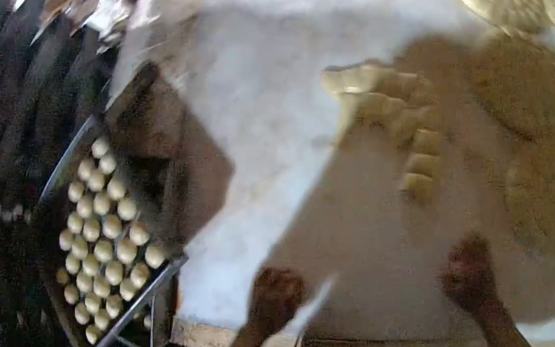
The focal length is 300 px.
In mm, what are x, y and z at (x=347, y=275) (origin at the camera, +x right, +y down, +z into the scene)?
(123, 177, 500)

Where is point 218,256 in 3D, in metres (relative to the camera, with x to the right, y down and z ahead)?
(-0.116, 0.160, 0.569)

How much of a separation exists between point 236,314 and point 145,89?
59.1 cm

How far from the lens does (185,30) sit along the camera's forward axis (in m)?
0.734

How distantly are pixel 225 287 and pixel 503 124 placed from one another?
0.613 meters

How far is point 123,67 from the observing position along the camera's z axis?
0.766 m

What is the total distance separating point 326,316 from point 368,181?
25.6 cm

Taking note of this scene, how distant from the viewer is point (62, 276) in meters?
0.584

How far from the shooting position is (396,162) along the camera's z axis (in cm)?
50.6

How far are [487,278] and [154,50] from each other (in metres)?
0.929

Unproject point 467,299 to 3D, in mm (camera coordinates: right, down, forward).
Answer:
(319, 205, 403)

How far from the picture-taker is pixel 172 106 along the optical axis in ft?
2.232

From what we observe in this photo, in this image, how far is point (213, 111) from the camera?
2.114 feet

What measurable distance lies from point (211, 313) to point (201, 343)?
0.314ft

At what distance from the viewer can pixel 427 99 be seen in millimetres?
491

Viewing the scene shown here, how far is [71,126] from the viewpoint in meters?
0.655

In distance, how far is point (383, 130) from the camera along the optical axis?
52.0cm
